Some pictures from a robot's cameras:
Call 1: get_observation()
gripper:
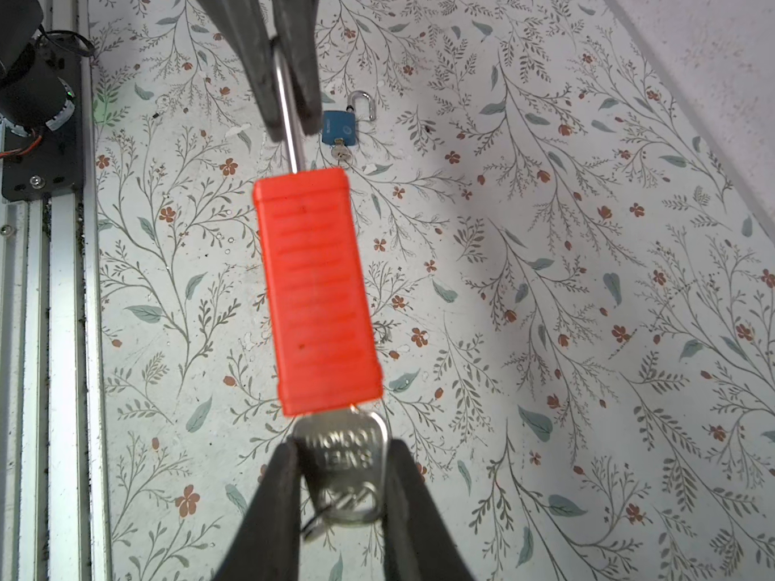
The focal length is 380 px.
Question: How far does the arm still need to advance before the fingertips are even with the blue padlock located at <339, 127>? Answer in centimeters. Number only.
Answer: 36.7

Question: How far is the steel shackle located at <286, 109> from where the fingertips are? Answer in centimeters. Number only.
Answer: 8.2

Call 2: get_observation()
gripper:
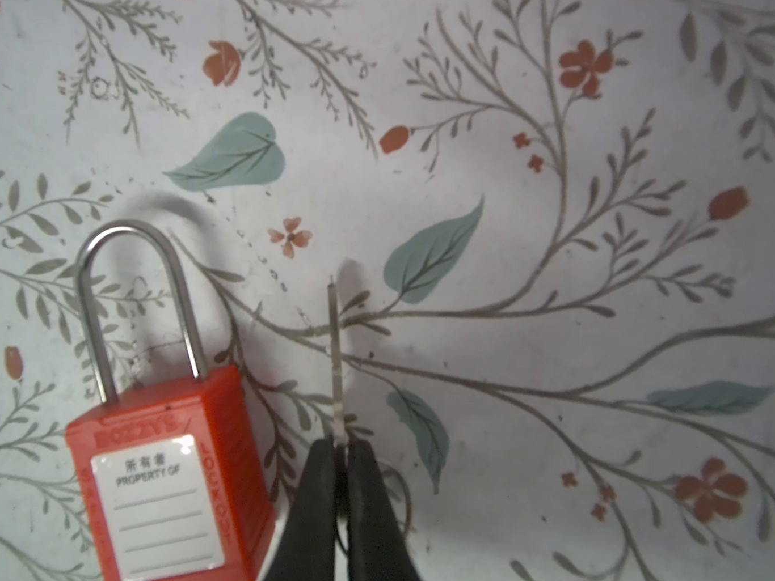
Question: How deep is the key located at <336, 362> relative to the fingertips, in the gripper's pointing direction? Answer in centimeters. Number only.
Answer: 1.7

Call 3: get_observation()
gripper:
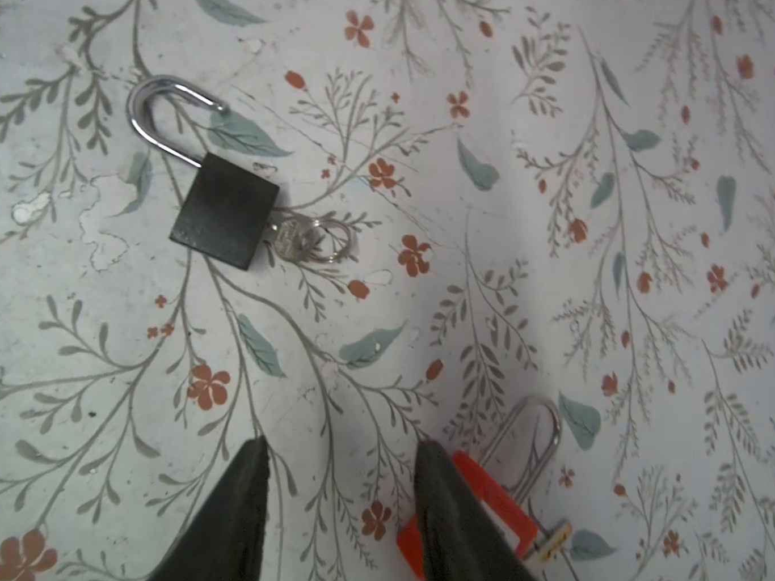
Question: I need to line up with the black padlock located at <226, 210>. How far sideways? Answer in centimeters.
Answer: left: 3.9

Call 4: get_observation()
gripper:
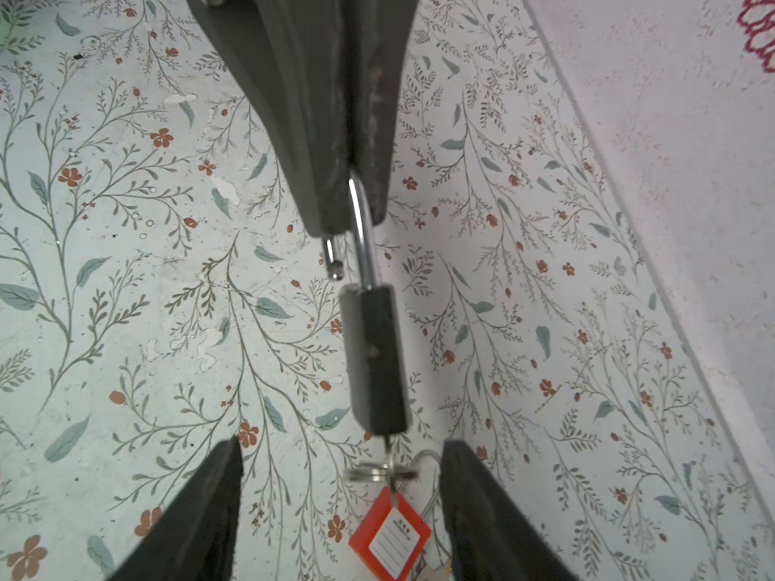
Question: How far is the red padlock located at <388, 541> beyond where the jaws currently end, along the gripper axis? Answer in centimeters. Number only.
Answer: 8.6

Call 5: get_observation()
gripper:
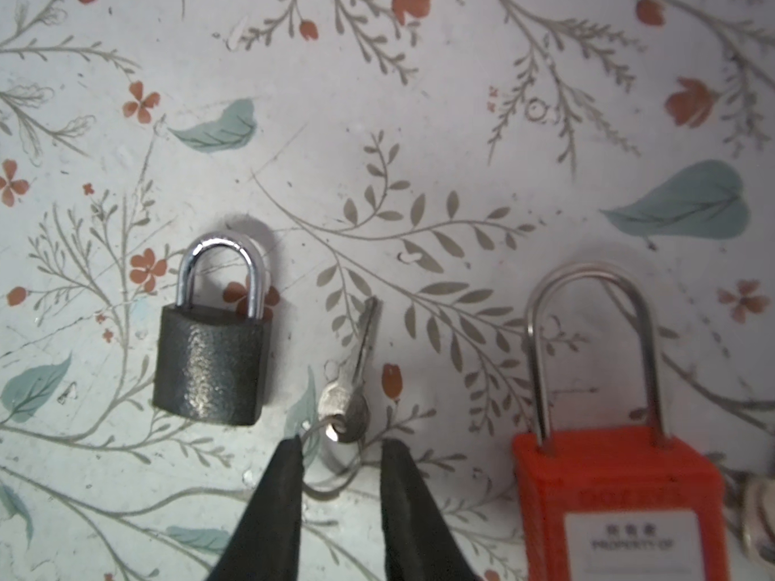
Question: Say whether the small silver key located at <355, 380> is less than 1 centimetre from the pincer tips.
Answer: no

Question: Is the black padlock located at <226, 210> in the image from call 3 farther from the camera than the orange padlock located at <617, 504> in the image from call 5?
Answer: yes

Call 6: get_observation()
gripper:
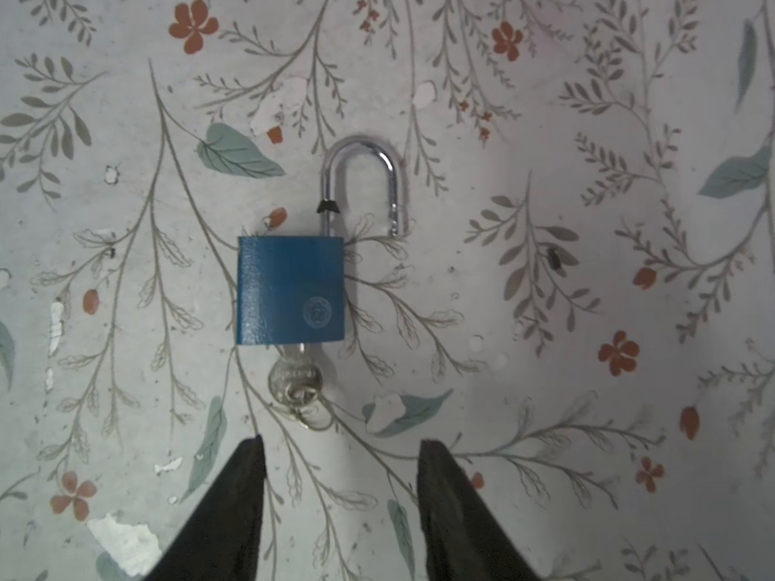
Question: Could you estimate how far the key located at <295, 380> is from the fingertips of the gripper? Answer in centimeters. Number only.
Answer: 4.9

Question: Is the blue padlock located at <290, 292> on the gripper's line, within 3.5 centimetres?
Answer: yes

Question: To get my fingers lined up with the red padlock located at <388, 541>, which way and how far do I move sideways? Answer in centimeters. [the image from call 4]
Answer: right: 3.3

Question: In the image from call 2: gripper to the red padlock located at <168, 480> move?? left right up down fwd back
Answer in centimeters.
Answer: left: 4.1; down: 0.1; back: 0.4

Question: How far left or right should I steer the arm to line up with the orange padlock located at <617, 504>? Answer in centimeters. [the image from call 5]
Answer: right: 6.2

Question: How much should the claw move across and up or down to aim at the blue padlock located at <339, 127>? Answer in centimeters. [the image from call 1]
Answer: right: 0.0; up: 0.5

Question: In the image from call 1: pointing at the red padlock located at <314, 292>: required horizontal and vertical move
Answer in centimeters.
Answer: left: 0.5; up: 4.6

